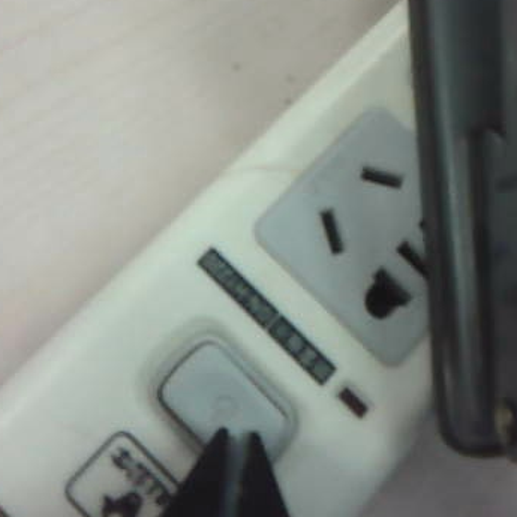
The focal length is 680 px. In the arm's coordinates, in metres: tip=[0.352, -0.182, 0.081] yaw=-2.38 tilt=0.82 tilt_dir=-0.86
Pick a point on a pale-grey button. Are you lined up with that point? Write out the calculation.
Pale-grey button: at (219, 385)
Spot straight below the gripper: (239, 437)
Gap right in the picture ≈ -0.004 m
Gap up in the picture ≈ 0.008 m
Picture right, in the arm's axes = (cos(yaw), sin(yaw)) = (cos(-2.38), sin(-2.38)) = (-0.724, -0.690)
Picture up, in the arm's axes = (-sin(yaw), cos(yaw)) = (0.690, -0.724)
Move = gap right · picture right + gap up · picture up = -0.004 · (-0.724, -0.690) + 0.008 · (0.690, -0.724) = (0.008, -0.003) m
Target = tip + move = (0.352, -0.182) + (0.008, -0.003) = (0.360, -0.185) m
Length of the move = √(0.008² + (-0.003)²) = 0.009 m
Lined up (within 0.02 m)? 0.009 < 0.02, so yes
